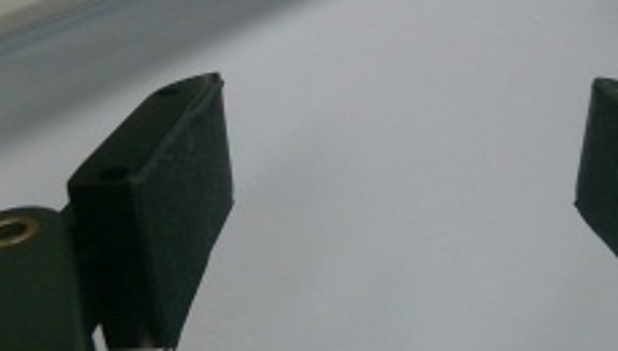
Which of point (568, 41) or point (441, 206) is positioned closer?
point (441, 206)

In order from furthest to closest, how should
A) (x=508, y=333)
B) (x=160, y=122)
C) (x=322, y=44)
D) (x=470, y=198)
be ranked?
(x=322, y=44) → (x=470, y=198) → (x=508, y=333) → (x=160, y=122)

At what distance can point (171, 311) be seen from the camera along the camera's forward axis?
0.287 ft

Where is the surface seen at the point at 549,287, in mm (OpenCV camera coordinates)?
(91, 42, 216)

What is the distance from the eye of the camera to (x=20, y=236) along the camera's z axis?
7.9 cm

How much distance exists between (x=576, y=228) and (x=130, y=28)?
0.201 metres

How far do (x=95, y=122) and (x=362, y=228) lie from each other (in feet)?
0.344

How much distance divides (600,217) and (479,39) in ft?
0.651

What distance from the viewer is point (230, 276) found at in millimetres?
199

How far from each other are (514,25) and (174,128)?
24.8 cm

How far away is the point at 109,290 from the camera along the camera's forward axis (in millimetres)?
83

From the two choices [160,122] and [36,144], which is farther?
[36,144]

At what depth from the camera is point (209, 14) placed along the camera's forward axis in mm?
259

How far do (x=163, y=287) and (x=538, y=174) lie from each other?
198mm

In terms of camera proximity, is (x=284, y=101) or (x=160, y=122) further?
(x=284, y=101)

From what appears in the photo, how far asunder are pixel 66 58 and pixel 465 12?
187 millimetres

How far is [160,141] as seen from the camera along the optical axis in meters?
0.086

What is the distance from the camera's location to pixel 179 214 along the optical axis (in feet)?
0.294

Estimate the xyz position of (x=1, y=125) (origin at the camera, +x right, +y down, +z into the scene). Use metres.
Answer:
(-0.107, -0.018, 0.214)

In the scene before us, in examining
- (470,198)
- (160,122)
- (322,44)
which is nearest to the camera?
(160,122)

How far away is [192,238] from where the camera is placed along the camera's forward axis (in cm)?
9.5

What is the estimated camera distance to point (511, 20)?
29.3 centimetres

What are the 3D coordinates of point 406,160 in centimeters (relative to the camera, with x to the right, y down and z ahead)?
(4.0, -0.6, 23.6)
